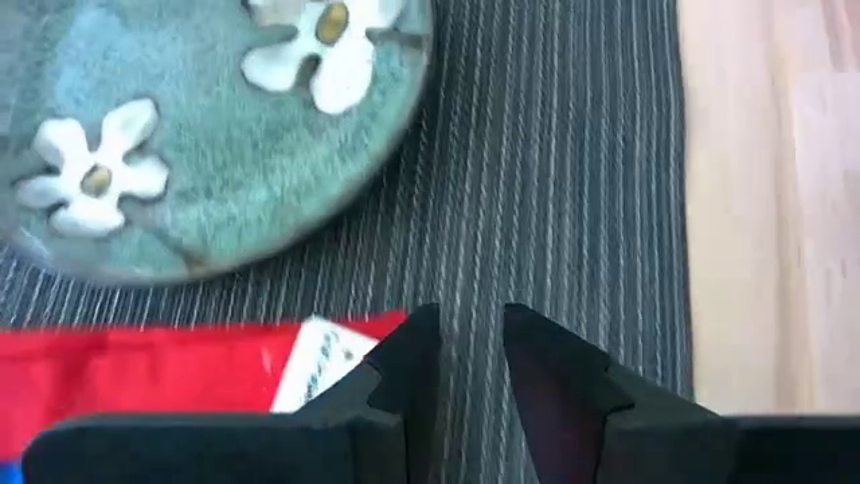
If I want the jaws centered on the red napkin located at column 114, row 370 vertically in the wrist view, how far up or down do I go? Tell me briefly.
44 mm down relative to the gripper axis.
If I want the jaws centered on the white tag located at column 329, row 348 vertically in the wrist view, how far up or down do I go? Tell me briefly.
29 mm down relative to the gripper axis.
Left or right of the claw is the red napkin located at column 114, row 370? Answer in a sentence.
I'm going with left.
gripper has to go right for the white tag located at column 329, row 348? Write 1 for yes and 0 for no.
0
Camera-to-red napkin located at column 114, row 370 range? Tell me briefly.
162 mm or so.
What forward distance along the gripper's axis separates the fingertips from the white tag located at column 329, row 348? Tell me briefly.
The white tag located at column 329, row 348: 32 mm.
